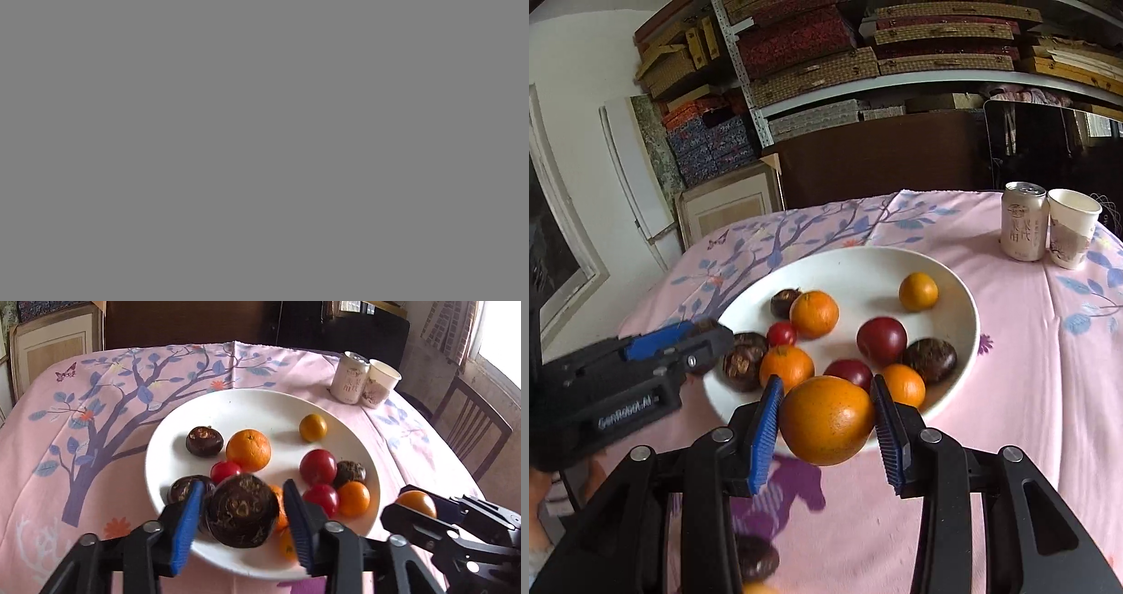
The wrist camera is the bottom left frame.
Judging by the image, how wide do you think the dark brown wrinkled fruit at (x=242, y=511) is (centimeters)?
3.8

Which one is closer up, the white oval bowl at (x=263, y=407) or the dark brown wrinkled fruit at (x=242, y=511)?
dark brown wrinkled fruit

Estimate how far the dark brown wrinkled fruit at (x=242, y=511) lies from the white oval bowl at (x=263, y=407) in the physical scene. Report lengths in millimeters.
226

